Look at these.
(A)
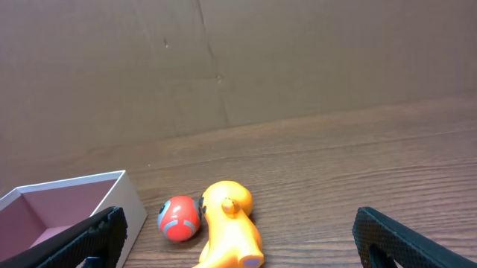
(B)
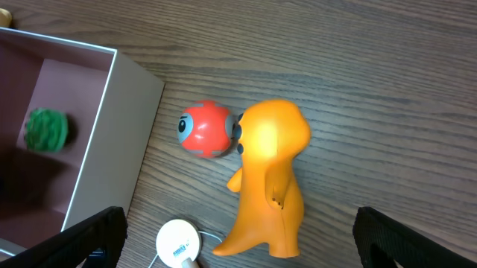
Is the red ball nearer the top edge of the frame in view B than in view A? yes
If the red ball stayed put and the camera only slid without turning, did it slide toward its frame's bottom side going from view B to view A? no
